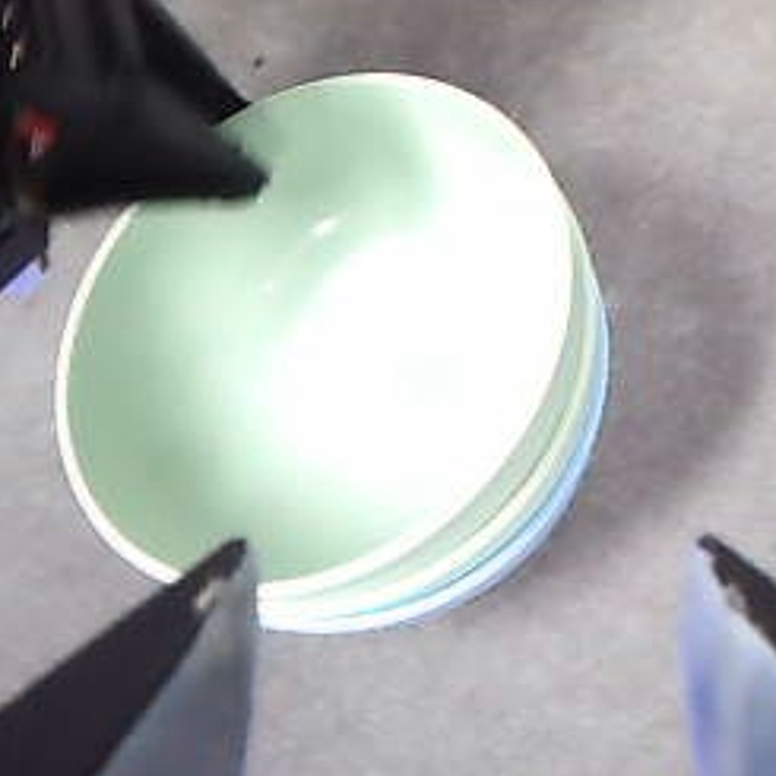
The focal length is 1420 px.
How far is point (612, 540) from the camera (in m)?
0.39
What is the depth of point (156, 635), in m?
0.11
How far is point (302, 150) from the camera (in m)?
0.39
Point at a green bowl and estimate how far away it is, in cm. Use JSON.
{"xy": [311, 368], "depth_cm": 39.9}
